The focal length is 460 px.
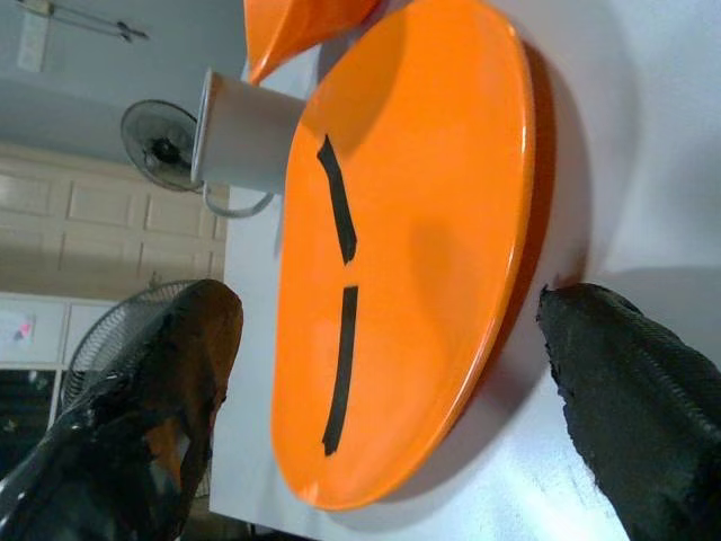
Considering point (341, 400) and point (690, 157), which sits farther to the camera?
point (341, 400)

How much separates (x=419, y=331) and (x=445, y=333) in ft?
0.06

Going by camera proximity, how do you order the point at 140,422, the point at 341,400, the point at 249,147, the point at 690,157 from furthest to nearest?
the point at 249,147 > the point at 341,400 > the point at 690,157 > the point at 140,422

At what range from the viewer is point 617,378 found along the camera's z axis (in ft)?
0.23

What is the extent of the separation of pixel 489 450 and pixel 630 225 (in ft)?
0.22

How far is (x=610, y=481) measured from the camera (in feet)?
0.24

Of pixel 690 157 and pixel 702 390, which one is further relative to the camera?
pixel 690 157

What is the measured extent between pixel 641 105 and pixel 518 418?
0.08 meters

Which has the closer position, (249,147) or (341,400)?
(341,400)

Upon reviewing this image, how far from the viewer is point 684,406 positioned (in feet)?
0.20

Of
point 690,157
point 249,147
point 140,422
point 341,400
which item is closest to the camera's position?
point 140,422

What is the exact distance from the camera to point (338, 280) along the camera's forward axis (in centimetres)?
23.1

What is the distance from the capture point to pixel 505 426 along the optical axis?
12.1cm

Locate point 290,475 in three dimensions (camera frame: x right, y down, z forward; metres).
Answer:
(-0.034, 0.101, 0.221)

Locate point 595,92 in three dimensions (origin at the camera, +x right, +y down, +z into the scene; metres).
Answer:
(0.059, -0.044, 0.114)

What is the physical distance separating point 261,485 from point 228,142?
0.25m

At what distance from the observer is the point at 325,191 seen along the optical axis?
26.0cm

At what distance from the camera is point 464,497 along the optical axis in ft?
0.43

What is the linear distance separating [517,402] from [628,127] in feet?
0.24

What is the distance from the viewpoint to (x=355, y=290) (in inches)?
8.38

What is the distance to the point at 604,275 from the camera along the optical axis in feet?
0.34

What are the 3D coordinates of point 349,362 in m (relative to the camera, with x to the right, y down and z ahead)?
(-0.005, 0.043, 0.204)
